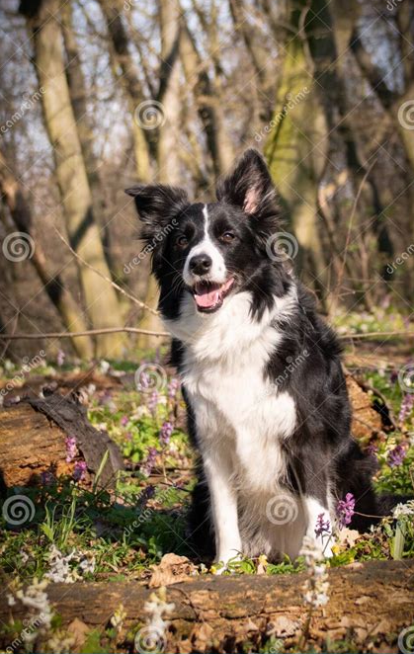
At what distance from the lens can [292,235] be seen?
8450 millimetres

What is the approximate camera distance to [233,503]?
4.36m

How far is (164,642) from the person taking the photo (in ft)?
9.69

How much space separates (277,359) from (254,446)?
20.9 inches

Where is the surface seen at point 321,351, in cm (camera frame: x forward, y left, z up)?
(444, -72, -15)

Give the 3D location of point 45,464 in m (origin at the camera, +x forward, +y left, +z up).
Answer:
(5.24, 1.19, -1.02)

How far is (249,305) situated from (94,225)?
29.9 feet

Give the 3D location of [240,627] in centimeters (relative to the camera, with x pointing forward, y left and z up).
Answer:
(301, -14, -128)

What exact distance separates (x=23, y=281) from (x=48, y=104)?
10085 millimetres

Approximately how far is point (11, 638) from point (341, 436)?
7.57ft

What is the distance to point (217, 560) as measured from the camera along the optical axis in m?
4.30

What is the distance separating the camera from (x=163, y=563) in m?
3.87

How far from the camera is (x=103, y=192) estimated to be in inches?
830

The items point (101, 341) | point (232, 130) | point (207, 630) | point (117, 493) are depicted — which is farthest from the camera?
point (232, 130)

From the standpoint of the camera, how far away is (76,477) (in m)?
5.04

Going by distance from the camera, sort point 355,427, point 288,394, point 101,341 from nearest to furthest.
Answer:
point 288,394 → point 355,427 → point 101,341

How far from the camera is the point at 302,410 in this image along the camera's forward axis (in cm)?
412

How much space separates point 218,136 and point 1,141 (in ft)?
29.8

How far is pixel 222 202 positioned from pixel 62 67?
9.61 m

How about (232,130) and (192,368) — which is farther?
(232,130)

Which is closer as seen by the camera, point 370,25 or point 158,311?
point 158,311

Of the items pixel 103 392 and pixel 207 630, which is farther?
pixel 103 392

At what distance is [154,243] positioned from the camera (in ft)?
15.4
